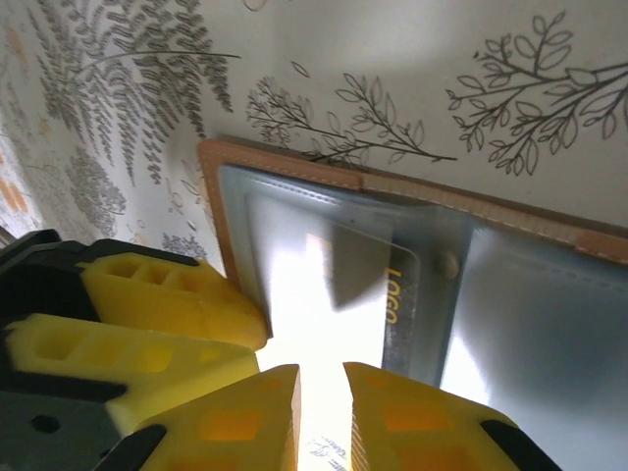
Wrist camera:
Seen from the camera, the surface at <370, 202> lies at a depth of 8.7 cm.
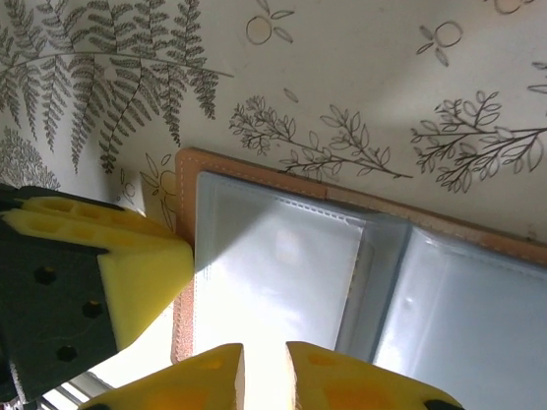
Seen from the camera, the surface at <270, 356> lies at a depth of 14.3 cm.
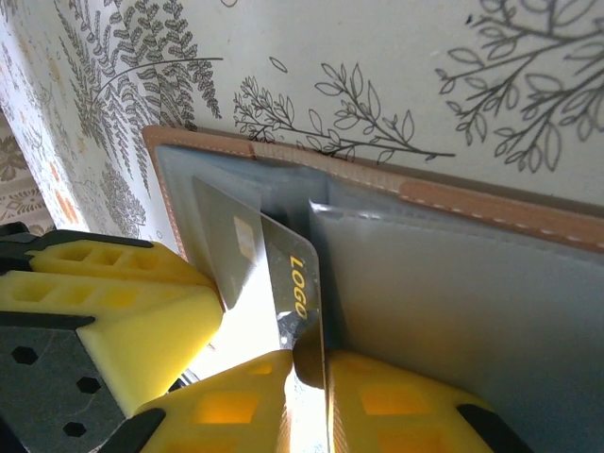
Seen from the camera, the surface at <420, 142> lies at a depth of 6.2 cm.
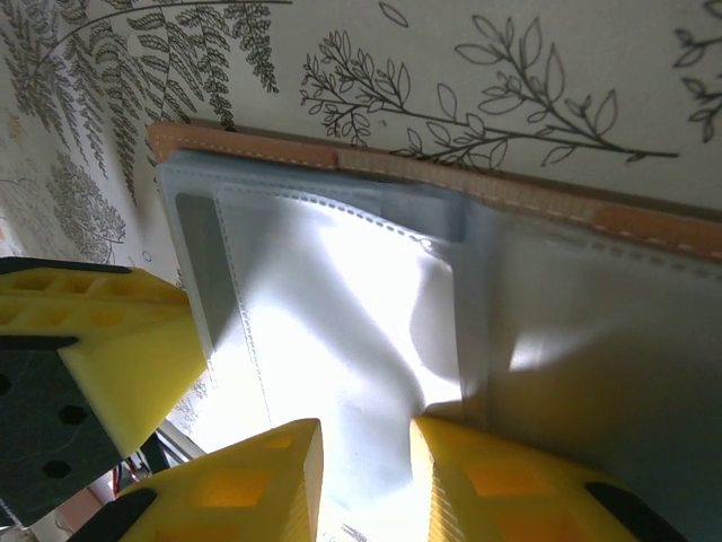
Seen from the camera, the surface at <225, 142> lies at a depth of 9.8 cm.
